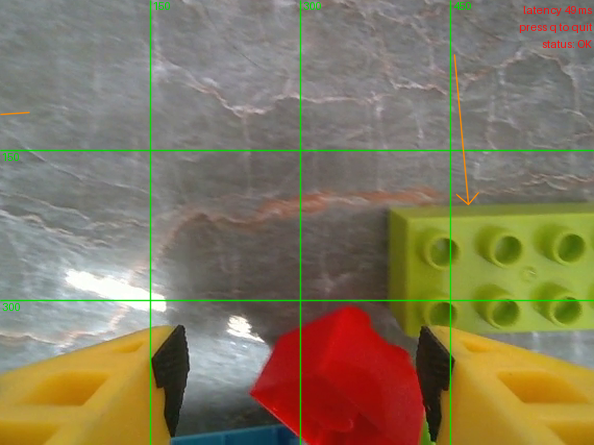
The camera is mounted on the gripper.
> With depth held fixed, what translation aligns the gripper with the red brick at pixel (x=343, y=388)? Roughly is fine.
1 cm right, 1 cm down
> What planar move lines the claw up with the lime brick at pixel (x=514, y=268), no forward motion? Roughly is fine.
5 cm right, 1 cm up
